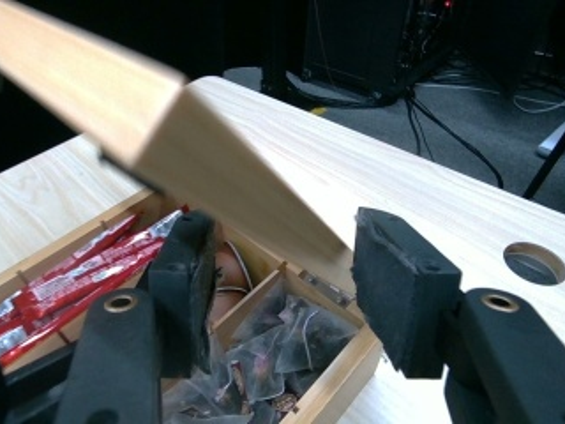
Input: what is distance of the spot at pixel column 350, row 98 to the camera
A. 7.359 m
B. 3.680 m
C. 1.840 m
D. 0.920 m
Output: C
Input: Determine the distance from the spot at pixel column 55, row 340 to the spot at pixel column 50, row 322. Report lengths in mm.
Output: 12 mm
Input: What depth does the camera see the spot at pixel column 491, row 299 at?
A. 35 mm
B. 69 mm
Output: B
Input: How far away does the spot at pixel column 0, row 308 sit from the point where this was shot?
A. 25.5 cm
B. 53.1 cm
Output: A
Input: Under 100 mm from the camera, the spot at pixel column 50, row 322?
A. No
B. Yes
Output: A
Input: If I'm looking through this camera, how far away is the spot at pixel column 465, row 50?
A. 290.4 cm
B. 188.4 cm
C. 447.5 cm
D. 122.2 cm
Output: B
